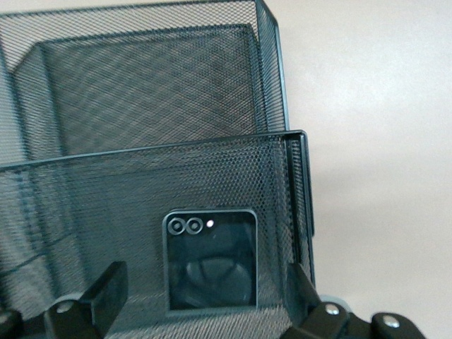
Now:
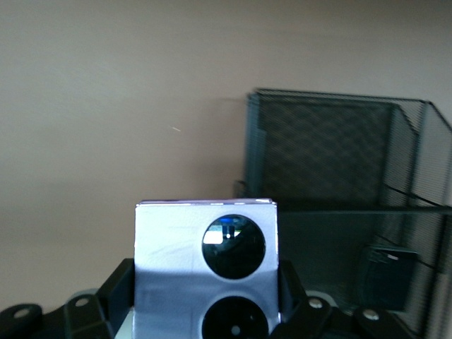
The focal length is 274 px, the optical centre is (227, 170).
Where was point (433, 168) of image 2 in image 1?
[273, 86]
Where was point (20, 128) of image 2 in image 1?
out of view
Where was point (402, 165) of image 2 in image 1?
[262, 102]
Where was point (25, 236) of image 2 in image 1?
out of view
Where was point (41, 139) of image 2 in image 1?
out of view
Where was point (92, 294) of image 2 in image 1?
on the gripper
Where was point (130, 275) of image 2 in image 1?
on the gripper
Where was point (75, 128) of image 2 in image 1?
out of view
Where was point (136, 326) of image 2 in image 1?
out of view
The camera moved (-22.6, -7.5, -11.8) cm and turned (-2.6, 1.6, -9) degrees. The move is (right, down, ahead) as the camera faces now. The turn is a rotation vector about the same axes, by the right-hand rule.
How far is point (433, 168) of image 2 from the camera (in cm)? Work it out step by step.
Same point in image 1: (273, 86)
Lens distortion: small
Corrected for the turn = (273, 86) rotated by (2.6, -1.6, 9) degrees = (279, 80)
Disparity in x = 279 − 433 = -154 px
Pixels from centre = 279 − 227 = 52 px
Depth = (focal length × move right − pixels from centre × move ahead) ÷ disparity = (274 × (-22.6) − 52 × (-11.8)) ÷ (-154) = (-6192.4 − (-613.6)) ÷ (-154) = -5578.8 ÷ (-154) = 36.2 cm
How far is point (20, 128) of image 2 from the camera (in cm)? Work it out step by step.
Same point in image 1: out of view, so can't triangulate
Estimated depth ≈ 39.1 cm
